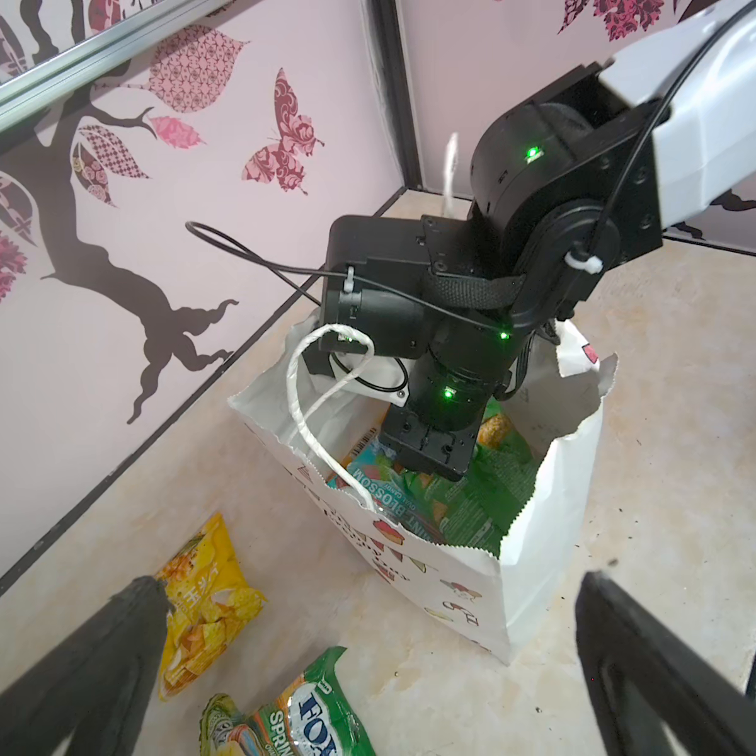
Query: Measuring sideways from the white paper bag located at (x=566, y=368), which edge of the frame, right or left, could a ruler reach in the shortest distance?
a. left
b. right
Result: b
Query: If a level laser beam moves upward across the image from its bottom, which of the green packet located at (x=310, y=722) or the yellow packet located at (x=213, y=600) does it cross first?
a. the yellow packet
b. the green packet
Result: b
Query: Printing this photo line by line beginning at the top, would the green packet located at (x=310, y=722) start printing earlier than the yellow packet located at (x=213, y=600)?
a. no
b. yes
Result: a
